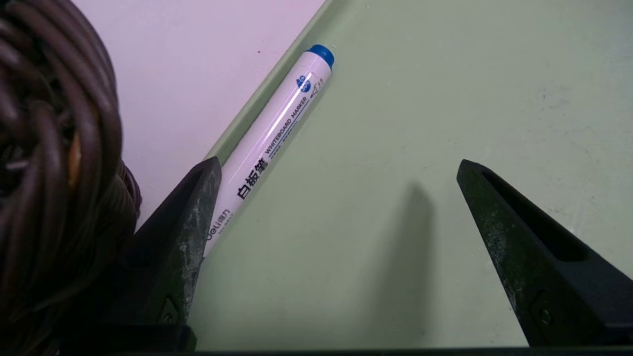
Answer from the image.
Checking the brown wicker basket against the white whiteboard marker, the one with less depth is the brown wicker basket.
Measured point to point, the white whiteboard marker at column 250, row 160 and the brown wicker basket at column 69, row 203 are nine centimetres apart.
